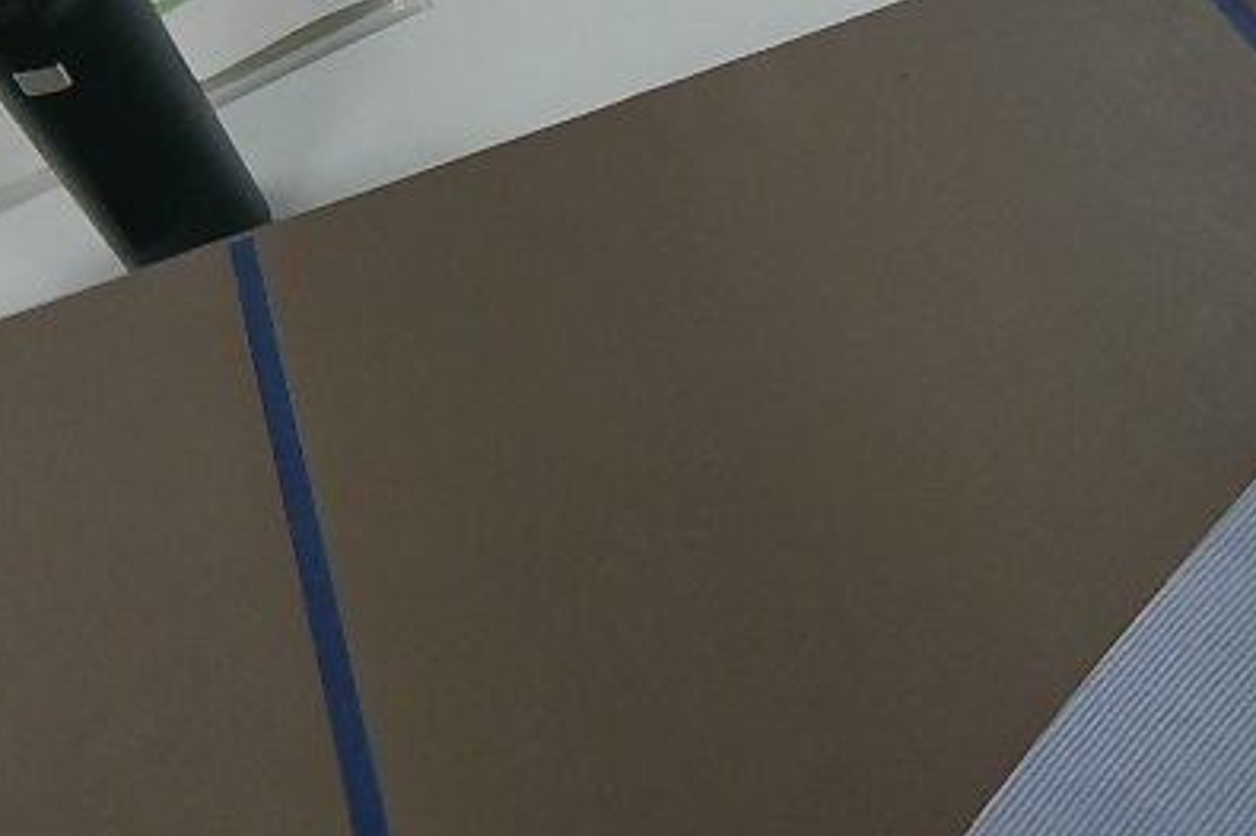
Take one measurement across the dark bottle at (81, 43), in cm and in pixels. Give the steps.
Actual size ~ 6.9 cm
Endpoints: (2, 97), (147, 0)
Size in pixels = sqrt((147 - 2)**2 + (97 - 0)**2) = 174 px
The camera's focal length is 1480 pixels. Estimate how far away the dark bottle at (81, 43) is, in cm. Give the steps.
Distance = focal length * actual size / size in pixels = 1480 * 6.9 / 174 = 58.7 cm
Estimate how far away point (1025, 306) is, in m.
0.523
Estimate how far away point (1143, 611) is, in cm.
45.7
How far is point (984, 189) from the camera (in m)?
0.554
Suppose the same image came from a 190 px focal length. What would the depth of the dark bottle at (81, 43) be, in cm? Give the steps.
Distance = focal length * actual size / size in pixels = 190 * 6.9 / 174 = 7.5 cm
